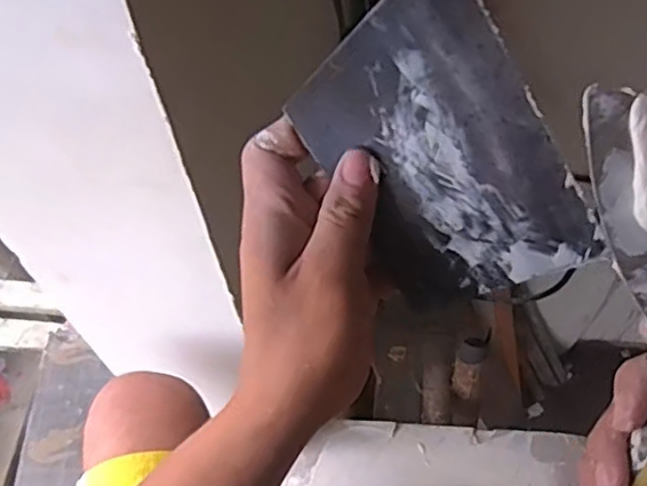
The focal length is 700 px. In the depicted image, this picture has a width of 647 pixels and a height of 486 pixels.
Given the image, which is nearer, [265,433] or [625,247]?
[625,247]

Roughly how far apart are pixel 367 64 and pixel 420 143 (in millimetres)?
41

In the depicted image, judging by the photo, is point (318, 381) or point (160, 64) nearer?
point (318, 381)

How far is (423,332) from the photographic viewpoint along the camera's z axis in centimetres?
114.8

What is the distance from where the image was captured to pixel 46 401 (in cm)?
118.3

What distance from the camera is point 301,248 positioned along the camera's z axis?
0.32 m

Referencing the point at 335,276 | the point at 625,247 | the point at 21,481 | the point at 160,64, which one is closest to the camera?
the point at 625,247

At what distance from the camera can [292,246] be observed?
1.029ft

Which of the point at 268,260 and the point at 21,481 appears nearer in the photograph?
the point at 268,260

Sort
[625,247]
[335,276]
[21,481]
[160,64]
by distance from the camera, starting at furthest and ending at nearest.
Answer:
[21,481], [160,64], [335,276], [625,247]

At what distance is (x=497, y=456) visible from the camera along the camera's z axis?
97.7 cm

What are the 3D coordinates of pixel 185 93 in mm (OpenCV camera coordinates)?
(-103, -112, 582)

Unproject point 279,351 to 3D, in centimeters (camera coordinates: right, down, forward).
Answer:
(-1.9, 4.8, 30.9)

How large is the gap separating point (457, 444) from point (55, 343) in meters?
0.72

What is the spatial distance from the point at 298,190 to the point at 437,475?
0.77m

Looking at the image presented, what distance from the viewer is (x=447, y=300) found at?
1136mm

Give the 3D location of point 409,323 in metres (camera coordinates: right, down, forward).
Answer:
(0.145, 0.134, 1.156)

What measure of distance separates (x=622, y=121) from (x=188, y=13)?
376 mm

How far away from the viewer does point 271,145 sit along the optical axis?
0.34 m

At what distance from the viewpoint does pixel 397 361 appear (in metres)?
1.16

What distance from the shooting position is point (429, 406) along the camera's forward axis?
1.09 m

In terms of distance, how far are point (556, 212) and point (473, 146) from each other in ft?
0.16

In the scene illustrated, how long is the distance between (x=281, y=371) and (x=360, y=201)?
8.3cm
